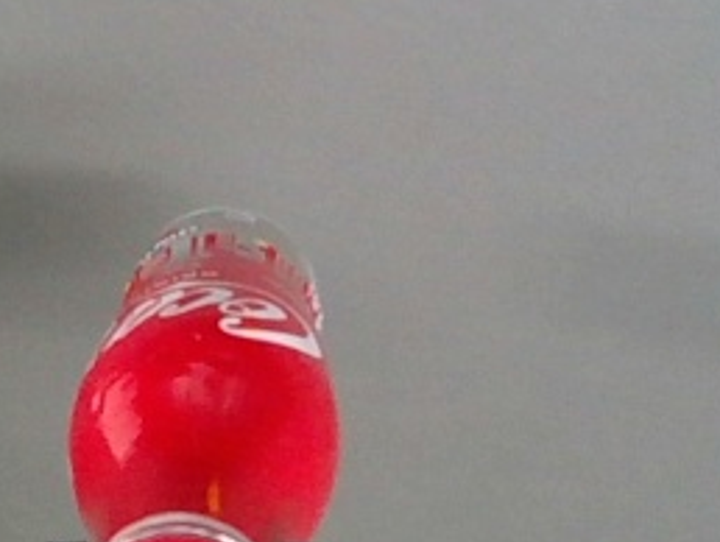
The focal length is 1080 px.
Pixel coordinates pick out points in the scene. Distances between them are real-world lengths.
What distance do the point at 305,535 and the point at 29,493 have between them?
455mm

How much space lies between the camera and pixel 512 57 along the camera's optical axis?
1.700 feet

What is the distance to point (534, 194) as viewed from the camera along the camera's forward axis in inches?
21.49

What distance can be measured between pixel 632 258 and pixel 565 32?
0.12 meters

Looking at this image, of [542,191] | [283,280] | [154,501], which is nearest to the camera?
[154,501]

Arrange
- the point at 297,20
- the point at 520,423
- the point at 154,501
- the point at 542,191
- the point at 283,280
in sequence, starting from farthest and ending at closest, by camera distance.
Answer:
the point at 520,423
the point at 542,191
the point at 297,20
the point at 283,280
the point at 154,501

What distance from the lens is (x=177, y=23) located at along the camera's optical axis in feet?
1.62

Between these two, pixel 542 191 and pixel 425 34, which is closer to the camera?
pixel 425 34

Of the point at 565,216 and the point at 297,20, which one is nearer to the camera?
the point at 297,20

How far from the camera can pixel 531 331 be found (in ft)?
1.89

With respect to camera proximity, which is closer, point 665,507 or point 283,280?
point 283,280

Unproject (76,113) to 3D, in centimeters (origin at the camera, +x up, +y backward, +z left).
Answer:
(7.6, -50.6, 13.7)

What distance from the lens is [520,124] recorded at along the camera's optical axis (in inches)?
20.90

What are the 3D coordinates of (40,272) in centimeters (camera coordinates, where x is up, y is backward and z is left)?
(-0.1, -53.5, 16.3)

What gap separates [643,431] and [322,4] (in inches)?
11.43

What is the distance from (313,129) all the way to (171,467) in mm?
376

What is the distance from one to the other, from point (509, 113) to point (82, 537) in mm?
329

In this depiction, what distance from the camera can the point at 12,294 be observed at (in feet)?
1.77

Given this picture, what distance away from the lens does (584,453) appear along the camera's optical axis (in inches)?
23.89

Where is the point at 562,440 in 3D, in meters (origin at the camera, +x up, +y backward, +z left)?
(-0.091, -0.602, -0.108)

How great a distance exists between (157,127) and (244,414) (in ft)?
1.20

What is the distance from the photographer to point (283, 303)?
0.21 meters

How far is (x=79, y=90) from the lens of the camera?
0.50 m
